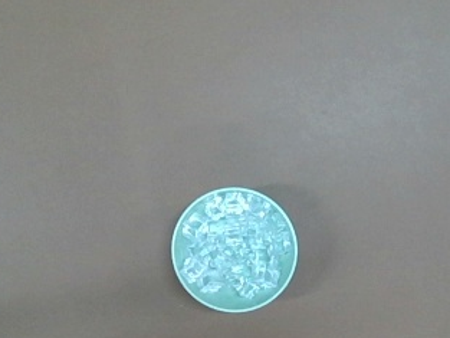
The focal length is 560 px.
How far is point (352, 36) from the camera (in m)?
0.615
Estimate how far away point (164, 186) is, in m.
0.637
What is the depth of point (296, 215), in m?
0.641
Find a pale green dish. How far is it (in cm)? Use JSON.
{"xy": [227, 299], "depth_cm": 61.2}
